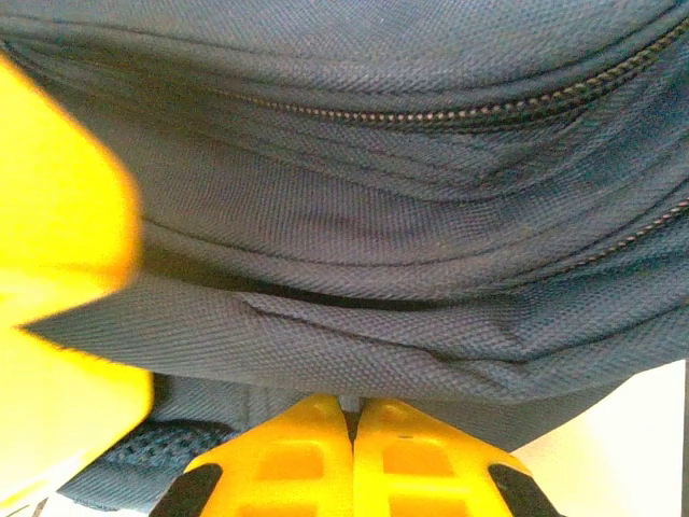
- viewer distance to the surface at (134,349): 0.076 m.
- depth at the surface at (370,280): 0.075 m.
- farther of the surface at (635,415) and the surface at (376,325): The surface at (635,415).
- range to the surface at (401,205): 0.080 m.
